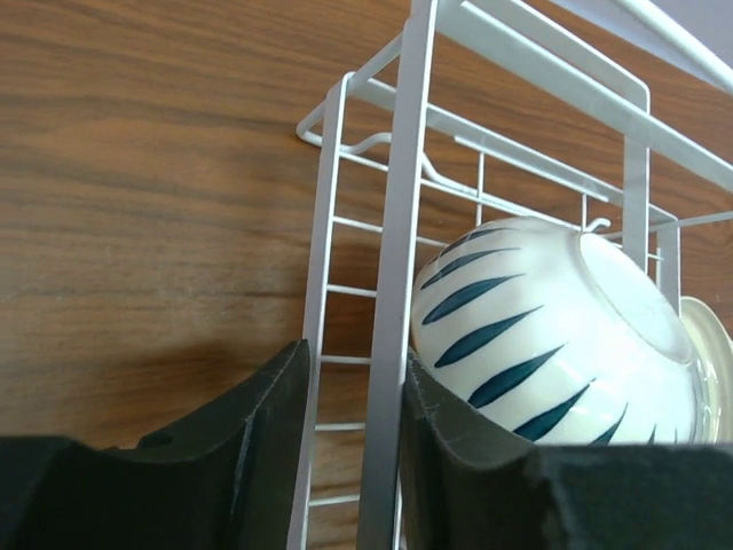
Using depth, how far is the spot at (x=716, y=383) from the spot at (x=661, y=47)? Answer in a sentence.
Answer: As the crow flies, the spot at (x=716, y=383) to the spot at (x=661, y=47) is 0.311 m.
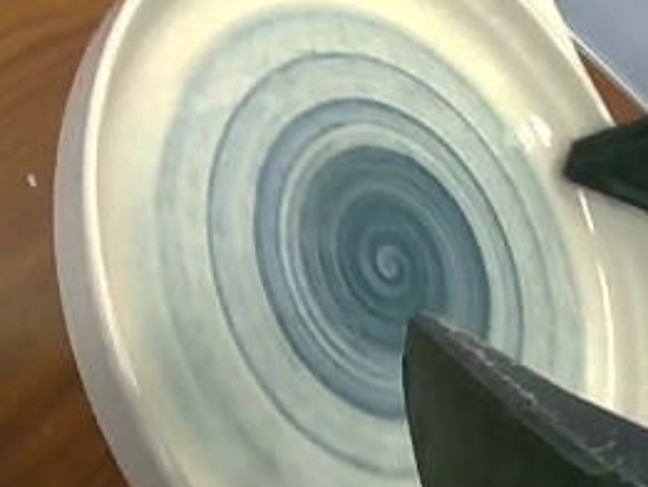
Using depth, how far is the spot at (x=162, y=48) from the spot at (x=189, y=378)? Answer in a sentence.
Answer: As the crow flies, the spot at (x=162, y=48) to the spot at (x=189, y=378) is 0.073 m.
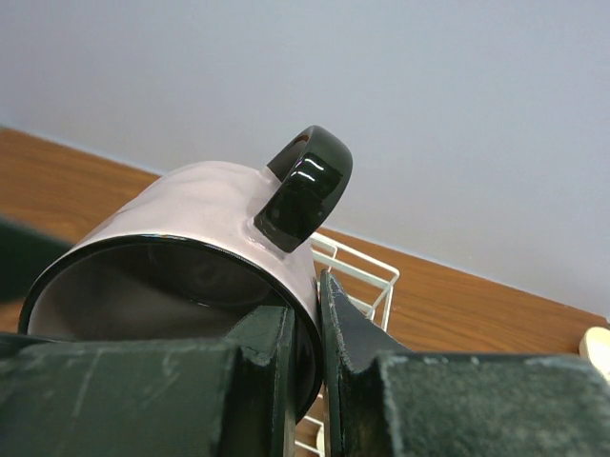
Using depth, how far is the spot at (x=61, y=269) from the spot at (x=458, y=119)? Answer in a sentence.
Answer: As the crow flies, the spot at (x=61, y=269) to the spot at (x=458, y=119) is 0.486 m.
